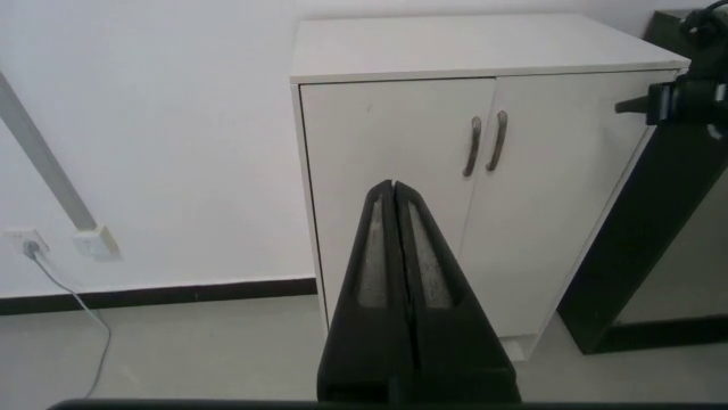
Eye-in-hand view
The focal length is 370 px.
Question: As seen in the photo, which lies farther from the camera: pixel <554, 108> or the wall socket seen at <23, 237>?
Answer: the wall socket seen at <23, 237>

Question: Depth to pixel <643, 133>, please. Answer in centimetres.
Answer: 51.2 cm

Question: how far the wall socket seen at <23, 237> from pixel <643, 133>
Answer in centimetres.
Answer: 122.7 cm

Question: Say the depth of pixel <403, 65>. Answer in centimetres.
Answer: 43.0 cm

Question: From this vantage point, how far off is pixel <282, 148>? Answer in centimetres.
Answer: 76.8 cm

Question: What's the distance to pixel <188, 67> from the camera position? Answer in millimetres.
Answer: 658 mm

